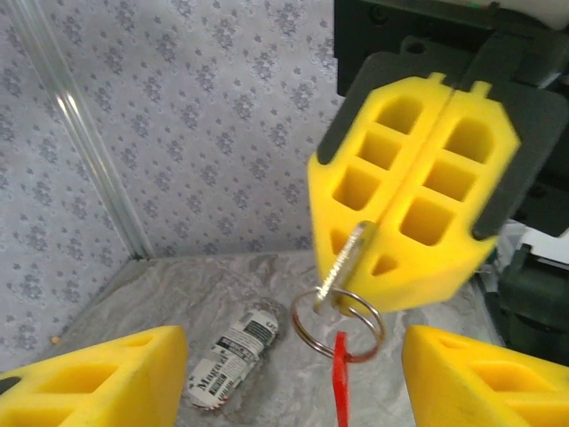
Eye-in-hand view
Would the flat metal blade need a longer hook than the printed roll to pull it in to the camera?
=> No.
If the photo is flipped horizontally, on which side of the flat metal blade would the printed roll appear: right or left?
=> Right.
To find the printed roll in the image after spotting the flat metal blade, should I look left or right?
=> Left.
